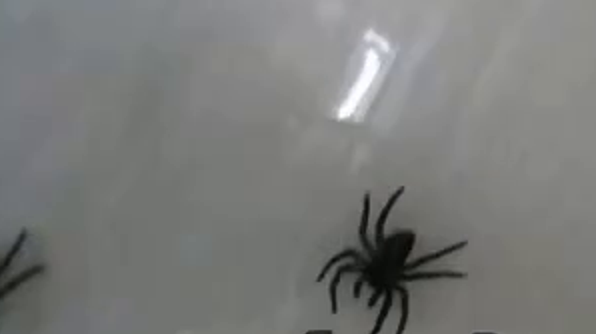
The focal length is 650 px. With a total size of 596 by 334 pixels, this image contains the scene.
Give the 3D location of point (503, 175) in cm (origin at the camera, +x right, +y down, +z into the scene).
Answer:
(4.8, 0.2, 15.1)

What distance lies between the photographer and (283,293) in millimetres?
146

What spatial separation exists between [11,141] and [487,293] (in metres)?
0.111

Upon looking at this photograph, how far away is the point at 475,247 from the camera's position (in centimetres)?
15.1

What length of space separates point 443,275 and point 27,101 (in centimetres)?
9.7

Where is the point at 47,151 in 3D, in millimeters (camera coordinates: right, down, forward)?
(-51, -3, 137)

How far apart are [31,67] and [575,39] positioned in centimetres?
11.9

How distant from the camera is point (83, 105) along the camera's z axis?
0.450ft

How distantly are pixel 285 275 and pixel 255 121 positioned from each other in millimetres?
35

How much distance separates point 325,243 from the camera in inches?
5.75

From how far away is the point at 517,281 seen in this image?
153 millimetres

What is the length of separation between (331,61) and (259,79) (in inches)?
0.63

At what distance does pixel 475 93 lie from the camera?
5.84 inches

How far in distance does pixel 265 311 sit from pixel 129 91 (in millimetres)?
55

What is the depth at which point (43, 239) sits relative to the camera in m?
0.138

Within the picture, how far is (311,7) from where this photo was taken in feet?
0.466

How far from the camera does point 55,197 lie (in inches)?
5.42

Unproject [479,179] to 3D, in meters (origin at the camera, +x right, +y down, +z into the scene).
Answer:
(0.043, 0.003, 0.150)
